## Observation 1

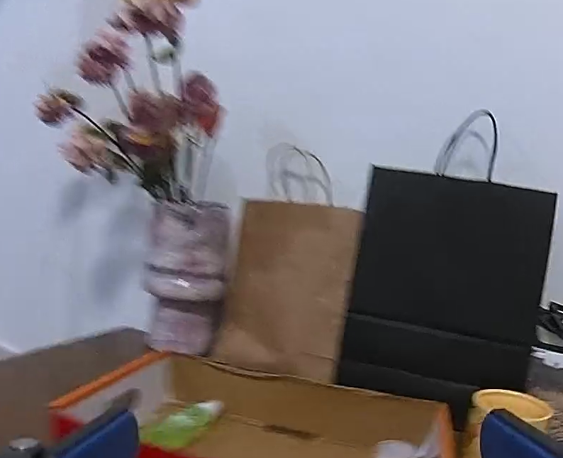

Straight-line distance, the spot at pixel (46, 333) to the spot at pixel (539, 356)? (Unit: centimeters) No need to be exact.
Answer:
It comes to 98 cm.
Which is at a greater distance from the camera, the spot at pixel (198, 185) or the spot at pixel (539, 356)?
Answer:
The farther one is the spot at pixel (198, 185).
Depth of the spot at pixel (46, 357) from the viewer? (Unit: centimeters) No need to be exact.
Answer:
I'd estimate 71 cm.
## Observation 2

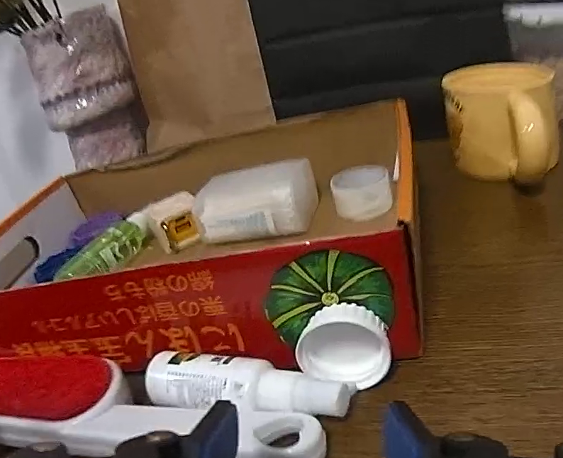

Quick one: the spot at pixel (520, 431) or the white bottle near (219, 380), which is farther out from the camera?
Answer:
The white bottle near (219, 380) is the farther one.
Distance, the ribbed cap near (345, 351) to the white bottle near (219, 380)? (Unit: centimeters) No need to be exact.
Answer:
6 cm
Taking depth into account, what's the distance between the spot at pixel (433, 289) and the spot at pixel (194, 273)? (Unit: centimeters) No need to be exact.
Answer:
approx 14 cm
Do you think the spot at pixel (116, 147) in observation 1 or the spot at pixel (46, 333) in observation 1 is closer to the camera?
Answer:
The spot at pixel (116, 147) in observation 1 sits closer.
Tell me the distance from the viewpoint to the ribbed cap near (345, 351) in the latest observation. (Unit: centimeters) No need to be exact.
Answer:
It's roughly 22 cm from the lens.
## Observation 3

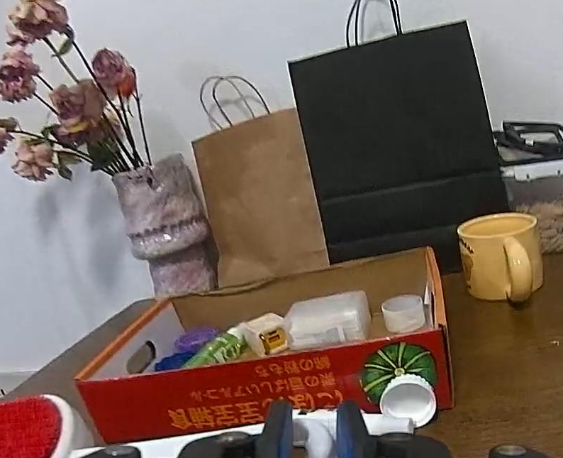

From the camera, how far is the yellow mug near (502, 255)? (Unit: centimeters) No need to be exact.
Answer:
Around 53 cm.
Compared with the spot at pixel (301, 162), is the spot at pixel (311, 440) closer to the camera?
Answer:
Yes.
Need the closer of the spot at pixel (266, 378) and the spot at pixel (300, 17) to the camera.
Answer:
That's the spot at pixel (266, 378).
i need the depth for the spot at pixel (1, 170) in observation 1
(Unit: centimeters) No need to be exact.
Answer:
114 cm or so.
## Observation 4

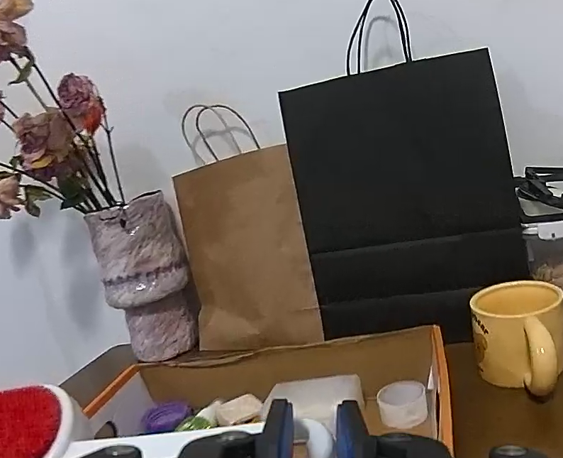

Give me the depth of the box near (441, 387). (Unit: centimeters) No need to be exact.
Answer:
Depth: 36 cm.
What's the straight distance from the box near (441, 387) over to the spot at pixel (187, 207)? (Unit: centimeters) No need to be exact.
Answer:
Estimated: 51 cm.
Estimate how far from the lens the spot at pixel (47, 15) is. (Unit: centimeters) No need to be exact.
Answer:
It's 83 cm away.
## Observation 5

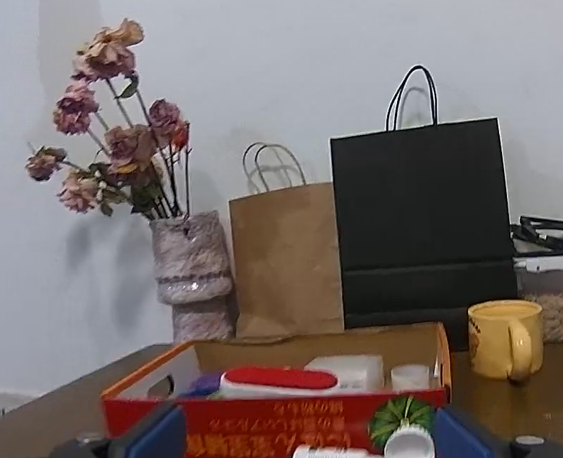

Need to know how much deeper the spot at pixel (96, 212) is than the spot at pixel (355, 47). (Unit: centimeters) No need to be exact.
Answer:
The gap is 24 cm.
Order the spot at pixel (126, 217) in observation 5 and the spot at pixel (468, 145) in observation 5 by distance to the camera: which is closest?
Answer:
The spot at pixel (468, 145) in observation 5 is nearer.
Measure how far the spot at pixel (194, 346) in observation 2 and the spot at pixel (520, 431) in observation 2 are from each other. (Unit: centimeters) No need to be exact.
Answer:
That's roughly 16 cm.
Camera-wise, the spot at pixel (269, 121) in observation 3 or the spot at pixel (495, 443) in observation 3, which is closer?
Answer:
That's the spot at pixel (495, 443) in observation 3.
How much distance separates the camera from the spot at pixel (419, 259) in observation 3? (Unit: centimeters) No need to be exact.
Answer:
Depth: 57 cm.
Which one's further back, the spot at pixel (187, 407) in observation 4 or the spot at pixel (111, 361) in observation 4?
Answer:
The spot at pixel (111, 361) in observation 4 is further away.
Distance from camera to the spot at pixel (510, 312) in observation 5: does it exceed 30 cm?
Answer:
Yes.
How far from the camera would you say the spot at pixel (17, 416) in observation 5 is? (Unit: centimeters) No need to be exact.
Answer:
The camera is 64 cm from the spot at pixel (17, 416) in observation 5.
